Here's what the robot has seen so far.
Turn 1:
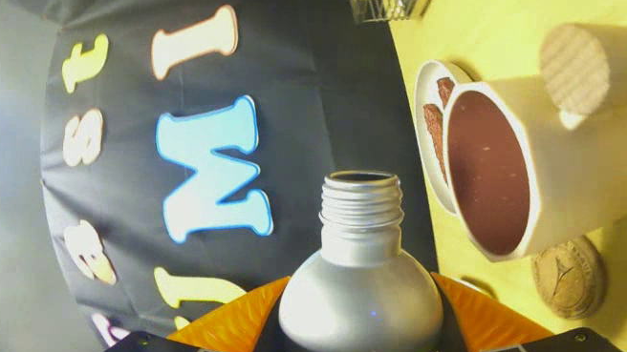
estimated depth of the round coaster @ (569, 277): 0.155 m.
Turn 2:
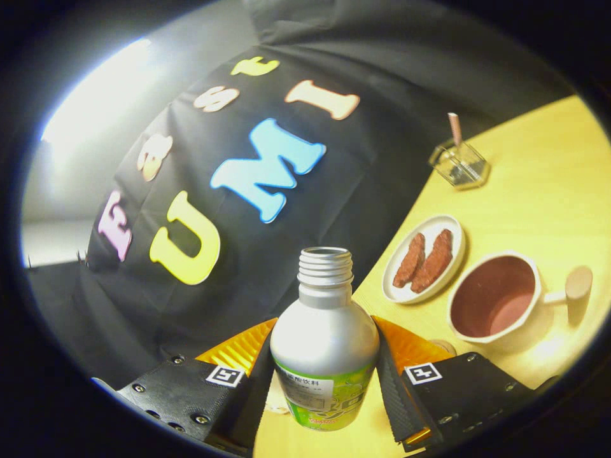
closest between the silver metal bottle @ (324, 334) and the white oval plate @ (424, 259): The silver metal bottle.
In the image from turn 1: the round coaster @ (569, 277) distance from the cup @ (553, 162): 0.171 m.
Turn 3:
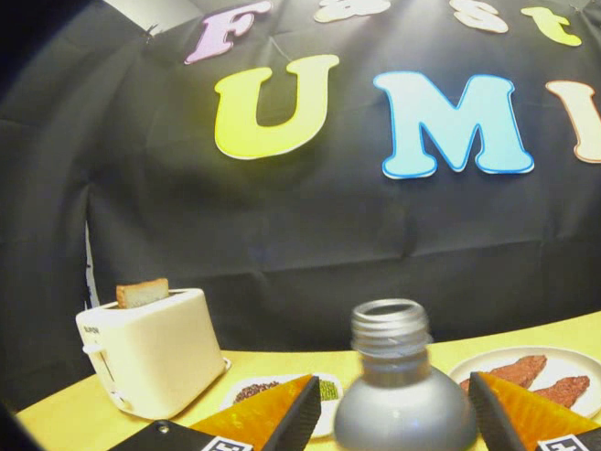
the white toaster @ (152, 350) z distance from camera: 0.309 m.
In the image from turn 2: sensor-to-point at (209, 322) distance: 0.630 m.
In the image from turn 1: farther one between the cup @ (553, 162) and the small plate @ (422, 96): The small plate.
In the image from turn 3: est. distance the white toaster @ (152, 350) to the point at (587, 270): 0.798 m.
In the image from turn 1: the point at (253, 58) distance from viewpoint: 0.685 m.
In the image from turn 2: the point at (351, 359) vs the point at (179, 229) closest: The point at (351, 359).
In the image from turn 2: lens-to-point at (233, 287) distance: 0.630 m.
